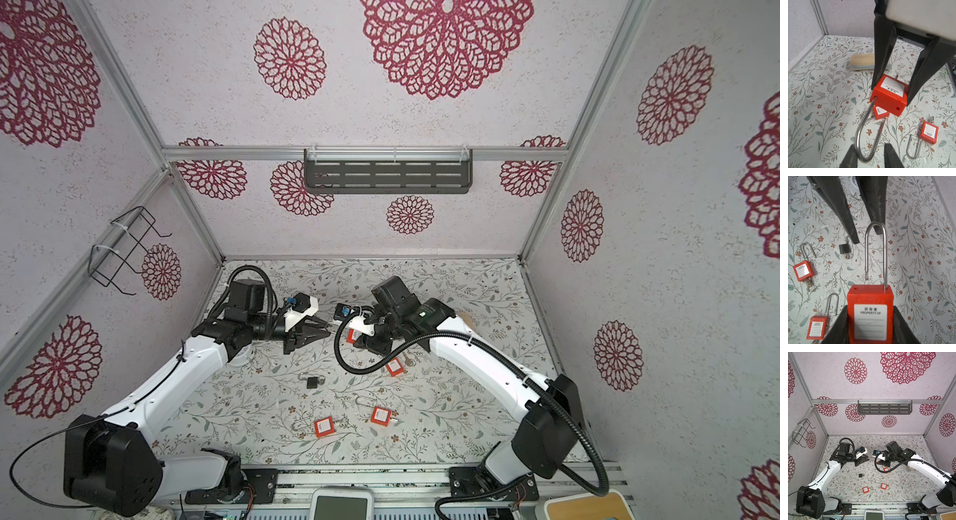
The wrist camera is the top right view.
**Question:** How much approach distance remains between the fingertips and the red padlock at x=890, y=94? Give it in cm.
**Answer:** About 4.1 cm.

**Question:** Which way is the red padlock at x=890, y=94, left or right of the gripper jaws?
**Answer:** It's right for the red padlock at x=890, y=94.

